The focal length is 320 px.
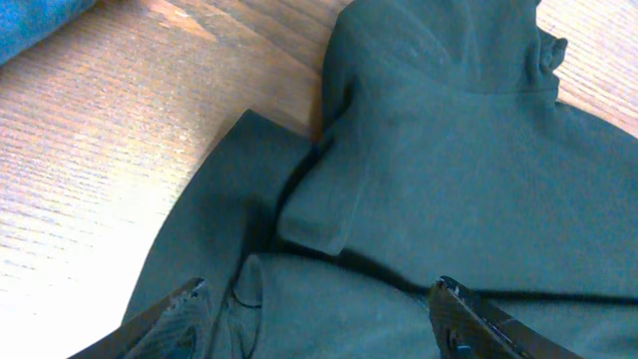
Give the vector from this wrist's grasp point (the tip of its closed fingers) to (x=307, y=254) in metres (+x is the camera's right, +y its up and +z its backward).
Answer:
(-0.008, -0.015, -0.116)

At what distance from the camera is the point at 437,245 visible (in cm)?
24.5

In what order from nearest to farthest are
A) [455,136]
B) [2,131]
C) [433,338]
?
[2,131]
[433,338]
[455,136]

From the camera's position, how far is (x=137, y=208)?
187 millimetres

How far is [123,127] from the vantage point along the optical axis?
186 mm

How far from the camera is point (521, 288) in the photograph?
268 mm

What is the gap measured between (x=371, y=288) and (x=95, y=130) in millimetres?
194

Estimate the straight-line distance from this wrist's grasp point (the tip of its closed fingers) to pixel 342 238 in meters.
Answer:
0.125

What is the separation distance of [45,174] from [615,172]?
1.476ft

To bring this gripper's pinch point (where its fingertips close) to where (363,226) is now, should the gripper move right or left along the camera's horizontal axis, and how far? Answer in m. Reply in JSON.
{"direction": "right", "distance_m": 0.030}

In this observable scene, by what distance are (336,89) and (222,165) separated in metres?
0.091

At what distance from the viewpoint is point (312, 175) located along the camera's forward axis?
8.47 inches

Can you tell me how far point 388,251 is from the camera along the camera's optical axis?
233 millimetres

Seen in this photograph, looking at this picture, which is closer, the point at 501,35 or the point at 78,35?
the point at 78,35

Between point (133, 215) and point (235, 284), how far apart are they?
72 mm

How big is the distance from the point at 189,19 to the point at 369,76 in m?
0.122

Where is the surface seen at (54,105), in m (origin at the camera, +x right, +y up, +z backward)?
(-0.147, 0.041, -0.177)

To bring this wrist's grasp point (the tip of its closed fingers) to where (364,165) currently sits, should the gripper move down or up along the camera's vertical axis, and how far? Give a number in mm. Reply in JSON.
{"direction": "up", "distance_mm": 44}

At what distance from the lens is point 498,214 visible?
0.263m

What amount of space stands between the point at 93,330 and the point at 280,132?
156 mm

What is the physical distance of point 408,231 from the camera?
9.38 inches

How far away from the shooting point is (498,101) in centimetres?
26.6

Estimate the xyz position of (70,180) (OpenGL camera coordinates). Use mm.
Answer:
(-139, 0, -178)

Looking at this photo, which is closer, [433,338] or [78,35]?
[78,35]

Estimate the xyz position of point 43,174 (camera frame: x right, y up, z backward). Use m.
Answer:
(-0.151, 0.003, -0.174)

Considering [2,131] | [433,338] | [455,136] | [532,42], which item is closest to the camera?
[2,131]

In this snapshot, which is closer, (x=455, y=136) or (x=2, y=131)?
(x=2, y=131)
